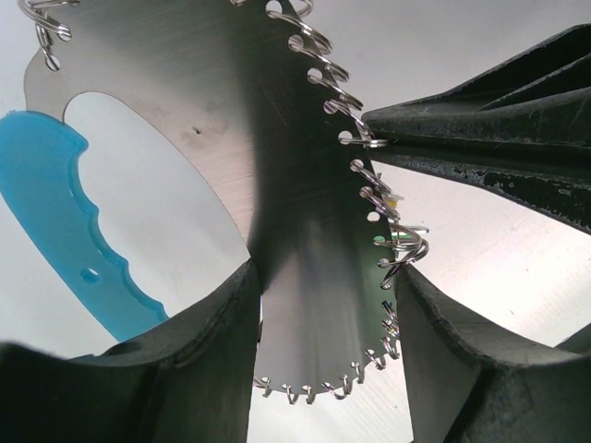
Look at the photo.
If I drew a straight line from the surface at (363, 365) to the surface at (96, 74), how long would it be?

5.3 in

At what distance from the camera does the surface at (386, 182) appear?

11.3 in

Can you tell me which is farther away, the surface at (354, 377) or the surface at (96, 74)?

the surface at (354, 377)

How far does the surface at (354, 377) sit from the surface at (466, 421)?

3.8 in

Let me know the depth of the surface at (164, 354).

2.7 in

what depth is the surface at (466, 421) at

2.7 in

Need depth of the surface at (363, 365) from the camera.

6.2 in

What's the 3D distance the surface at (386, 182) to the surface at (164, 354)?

9.4 in

